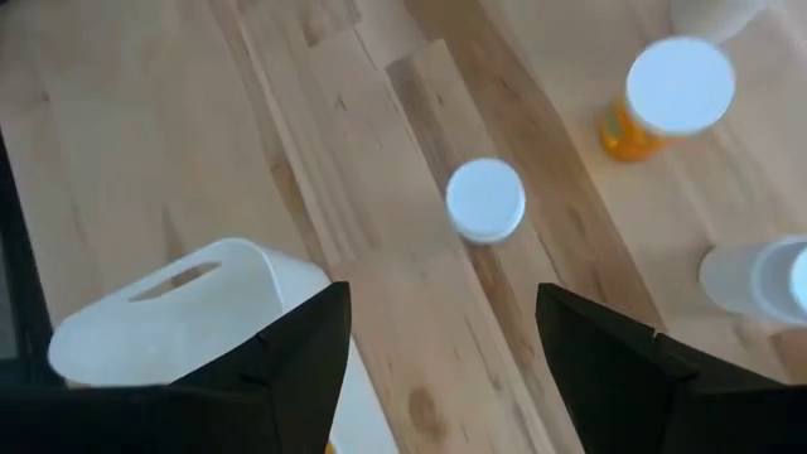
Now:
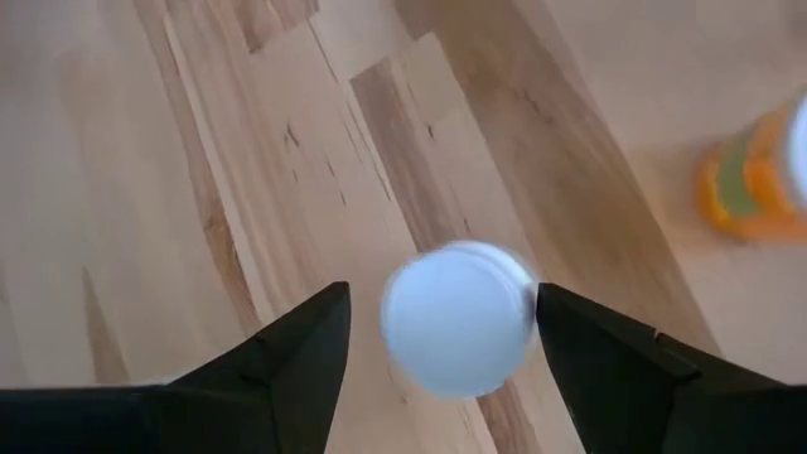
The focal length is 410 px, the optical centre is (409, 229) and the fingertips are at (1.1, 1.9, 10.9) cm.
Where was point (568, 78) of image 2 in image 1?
[525, 68]
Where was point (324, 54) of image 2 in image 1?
[365, 50]
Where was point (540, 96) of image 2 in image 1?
[509, 80]
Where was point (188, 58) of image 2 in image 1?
[257, 49]
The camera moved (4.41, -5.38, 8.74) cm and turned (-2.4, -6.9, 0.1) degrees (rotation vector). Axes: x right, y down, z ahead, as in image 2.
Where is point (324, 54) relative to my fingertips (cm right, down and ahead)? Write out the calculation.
Same point in image 1: (365, 50)
Lens distortion: small
Without the rotation = (365, 50) rotated by (2.4, 6.9, -0.1) degrees = (414, 30)
Parallax in x = 414 - 324 = 90 px
Pixels from centre = 414 - 409 = 5 px
Depth = (focal length · move right - pixels from centre · move ahead) / parallax = (410 · 4.41 - 5 · 8.74) / 90 = (1808.1 - 43.7) / 90 = 1764.4 / 90 = 19.6 cm
Right of the camera = (x - centre x) · depth / focal length = (324 - 409) · 19.6 / 410 = -4.1 cm
Down from the camera = (y - centre y) · depth / focal length = (54 - 229) · 19.6 / 410 = -8.4 cm
From the fingertips = (right, down, depth) - fingertips = (-4.1, -8.4, 19.6) - (1.1, 1.9, 10.9) = (-5.2, -10.3, 8.7) cm
Is that point where the fingertips would close? no
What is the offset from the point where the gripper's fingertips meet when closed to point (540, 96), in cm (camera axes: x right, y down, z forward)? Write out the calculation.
Same point in image 1: (509, 80)
Lens distortion: small
Without the rotation = (509, 80) rotated by (2.4, 6.9, -0.1) degrees = (565, 54)
Parallax in y = 54 - 96 = -42 px
Pixels from centre = 54 - 229 = -175 px
Depth = (focal length · move down - pixels from centre · move ahead) / parallax = (410 · (-5.38) - (-175) · 8.74) / (-42) = (-2205.8 - (-1529.5)) / (-42) = -676.3 / (-42) = 16.1 cm
Right of the camera = (x - centre x) · depth / focal length = (540 - 409) · 16.1 / 410 = 5.1 cm
Down from the camera = (y - centre y) · depth / focal length = (96 - 229) · 16.1 / 410 = -5.2 cm
From the fingertips = (right, down, depth) - fingertips = (5.1, -5.2, 16.1) - (1.1, 1.9, 10.9) = (4.0, -7.1, 5.2) cm
Is that point where the fingertips would close? no
